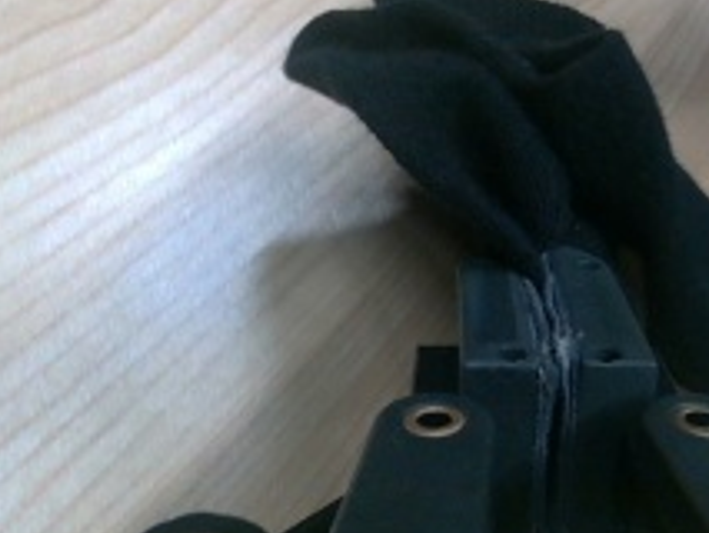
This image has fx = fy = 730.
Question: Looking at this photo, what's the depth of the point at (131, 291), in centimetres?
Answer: 13.7 centimetres

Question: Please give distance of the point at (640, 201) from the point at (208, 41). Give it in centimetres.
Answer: 10.8 centimetres

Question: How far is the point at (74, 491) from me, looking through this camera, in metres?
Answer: 0.117 metres

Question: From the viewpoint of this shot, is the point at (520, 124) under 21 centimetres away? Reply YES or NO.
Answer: YES

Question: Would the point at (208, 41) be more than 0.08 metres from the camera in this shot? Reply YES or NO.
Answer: YES

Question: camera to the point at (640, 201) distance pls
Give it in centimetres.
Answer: 12.1 centimetres

